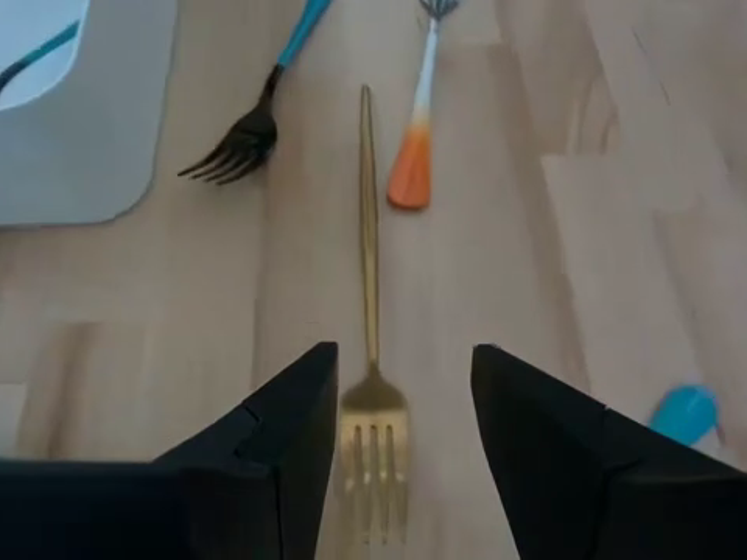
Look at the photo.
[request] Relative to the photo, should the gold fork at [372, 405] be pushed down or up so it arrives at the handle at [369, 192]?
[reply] Up
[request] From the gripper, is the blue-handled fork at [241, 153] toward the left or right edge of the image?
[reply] Left
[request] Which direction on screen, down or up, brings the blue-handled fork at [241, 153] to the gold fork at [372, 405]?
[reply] Down
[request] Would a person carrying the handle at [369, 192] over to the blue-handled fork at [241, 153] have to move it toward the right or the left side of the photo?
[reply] Left
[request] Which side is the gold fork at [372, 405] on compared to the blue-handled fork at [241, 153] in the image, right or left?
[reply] Right
